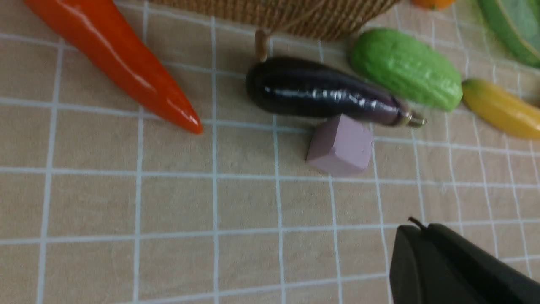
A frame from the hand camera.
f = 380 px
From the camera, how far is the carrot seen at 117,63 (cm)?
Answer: 23.1 cm.
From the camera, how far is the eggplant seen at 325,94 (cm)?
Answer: 27.1 cm.
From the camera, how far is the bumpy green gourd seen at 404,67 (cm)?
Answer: 32.0 cm.
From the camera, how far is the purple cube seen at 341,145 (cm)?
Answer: 27.3 cm.
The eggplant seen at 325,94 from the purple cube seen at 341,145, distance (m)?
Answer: 0.038 m.
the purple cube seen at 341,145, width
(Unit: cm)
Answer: 4.9 cm.
